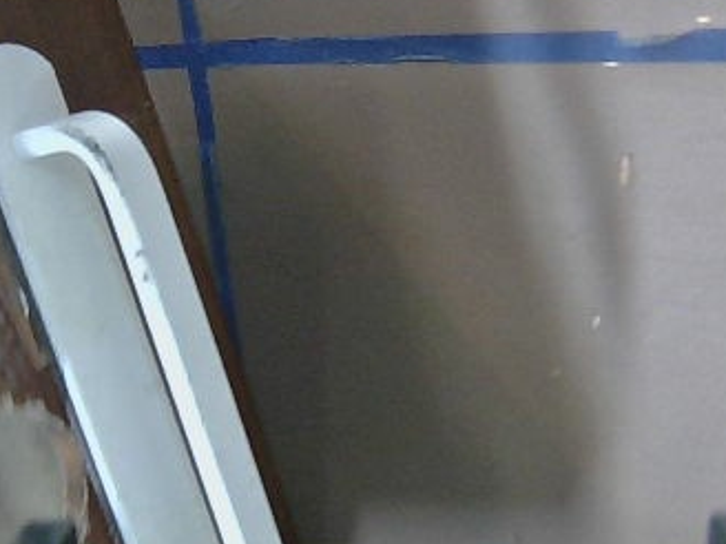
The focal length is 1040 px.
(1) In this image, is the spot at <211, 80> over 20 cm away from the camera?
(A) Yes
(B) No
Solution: (A) Yes
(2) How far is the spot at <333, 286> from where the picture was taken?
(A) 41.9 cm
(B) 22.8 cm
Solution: (A) 41.9 cm
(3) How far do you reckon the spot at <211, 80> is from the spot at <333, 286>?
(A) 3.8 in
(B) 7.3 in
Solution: (A) 3.8 in
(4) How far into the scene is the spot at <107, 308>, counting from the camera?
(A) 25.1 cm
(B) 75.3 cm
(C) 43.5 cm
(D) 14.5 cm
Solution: (A) 25.1 cm
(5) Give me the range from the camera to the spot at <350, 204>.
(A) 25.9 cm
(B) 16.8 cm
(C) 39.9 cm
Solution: (C) 39.9 cm
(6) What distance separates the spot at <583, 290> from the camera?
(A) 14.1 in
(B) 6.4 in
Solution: (A) 14.1 in
